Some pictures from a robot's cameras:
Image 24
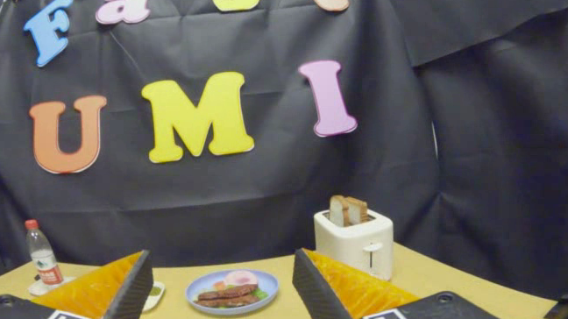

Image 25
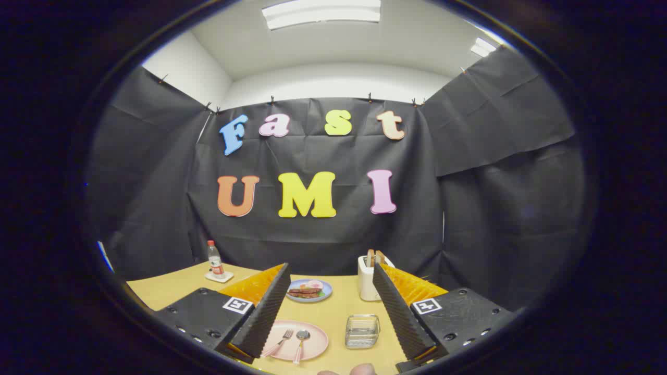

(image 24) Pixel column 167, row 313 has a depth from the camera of 434 mm.
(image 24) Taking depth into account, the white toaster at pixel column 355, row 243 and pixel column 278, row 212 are 437 mm apart.
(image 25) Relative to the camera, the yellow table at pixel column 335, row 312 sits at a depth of 406 mm.
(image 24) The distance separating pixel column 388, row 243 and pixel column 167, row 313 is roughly 443 mm.
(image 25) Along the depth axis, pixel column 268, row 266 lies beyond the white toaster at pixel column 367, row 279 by 381 mm.
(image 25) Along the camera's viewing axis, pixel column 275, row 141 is 1003 mm out.
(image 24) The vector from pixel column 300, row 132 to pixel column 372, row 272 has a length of 568 mm.
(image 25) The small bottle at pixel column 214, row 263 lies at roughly 527 mm from the camera.
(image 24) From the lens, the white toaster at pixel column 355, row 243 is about 484 mm away.
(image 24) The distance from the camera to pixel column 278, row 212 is 895 mm.
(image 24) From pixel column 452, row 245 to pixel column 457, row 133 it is 495 mm.
